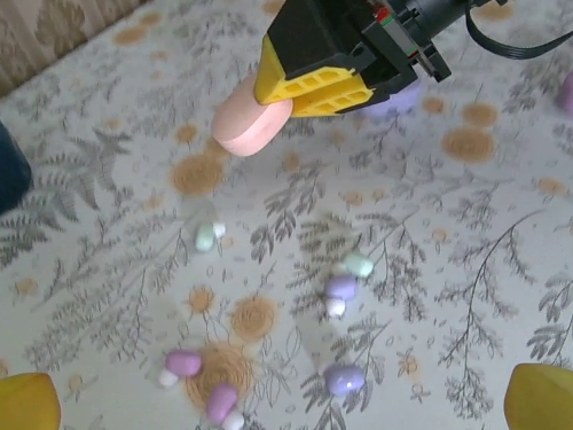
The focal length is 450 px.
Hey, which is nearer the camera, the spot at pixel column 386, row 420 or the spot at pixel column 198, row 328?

The spot at pixel column 386, row 420.

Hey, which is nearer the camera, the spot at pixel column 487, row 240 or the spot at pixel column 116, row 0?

The spot at pixel column 487, row 240.

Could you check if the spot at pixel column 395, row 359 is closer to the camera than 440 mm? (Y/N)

Y.

